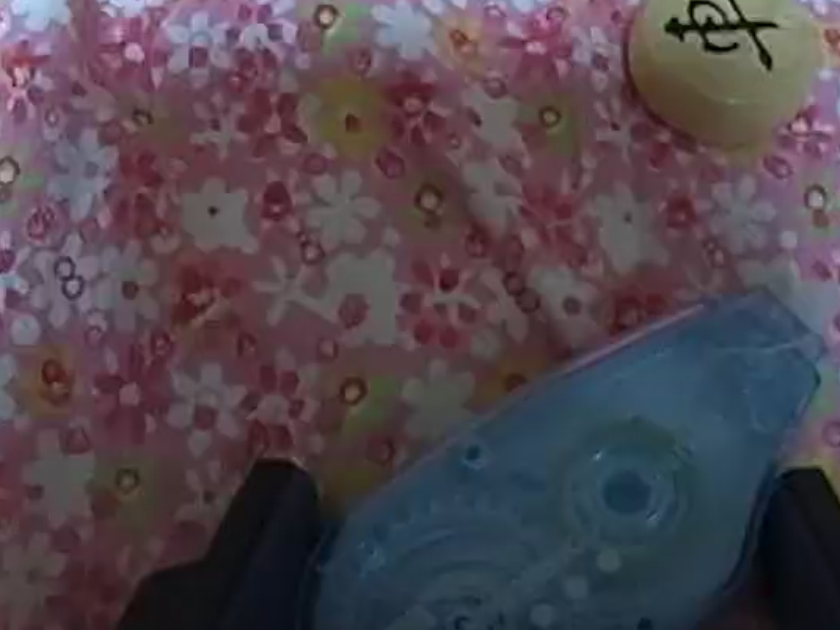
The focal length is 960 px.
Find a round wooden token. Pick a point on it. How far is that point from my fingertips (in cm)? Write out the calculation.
Where the fingertips would meet: at (528, 488), depth ≈ 13.1 cm
Round wooden token: at (724, 52), depth ≈ 14.9 cm
Ahead = object depth − fingertip depth = 14.9 − 13.1 = 1.8 cm
Right of the fingertips ≈ 3.1 cm
Down from the fingertips ≈ -6.4 cm
Total distance = √(ahead² + right² + down²) = √(1.8² + 3.1² + (-6.4)²) = 7.3 cm
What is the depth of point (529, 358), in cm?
13.4
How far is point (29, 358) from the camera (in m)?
0.12
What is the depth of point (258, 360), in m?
0.13
